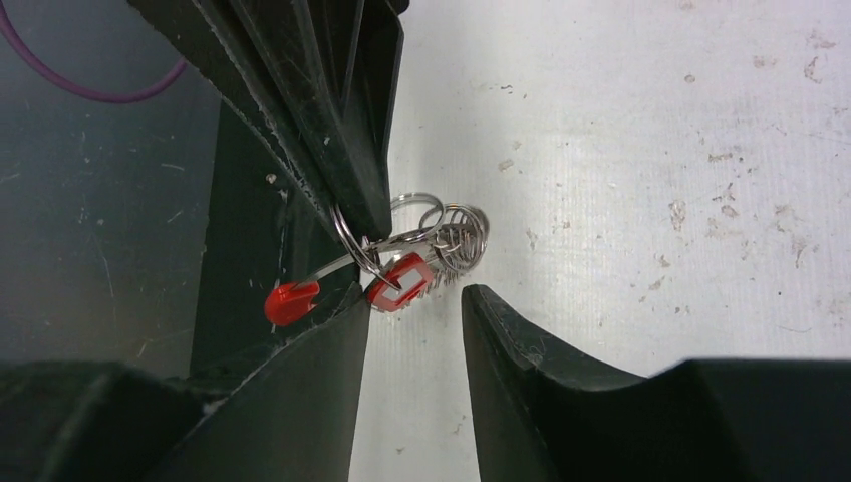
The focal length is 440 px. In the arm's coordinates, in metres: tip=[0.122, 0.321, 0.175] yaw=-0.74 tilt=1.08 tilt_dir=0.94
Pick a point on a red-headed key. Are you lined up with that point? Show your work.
Red-headed key: pixel (382, 293)
Where the gripper would land, going straight down: (413, 293)
Error right in the image ≈ -0.009 m
Error up in the image ≈ 0.000 m
Image right, in the arm's axes = (cos(yaw), sin(yaw)) = (cos(-0.74), sin(-0.74)) = (0.738, -0.674)
Image up, in the arm's axes = (-sin(yaw), cos(yaw)) = (0.674, 0.738)
Move = error right * image right + error up * image up = -0.009 * (0.738, -0.674) + 0.000 * (0.674, 0.738) = (-0.007, 0.006) m
Goal = tip + move = (0.122, 0.321) + (-0.007, 0.006) = (0.115, 0.327) m
Distance to move = sqrt((-0.007)^2 + 0.006^2) = 0.009 m
Lined up (within 0.02 m)? 0.009 < 0.02, so yes
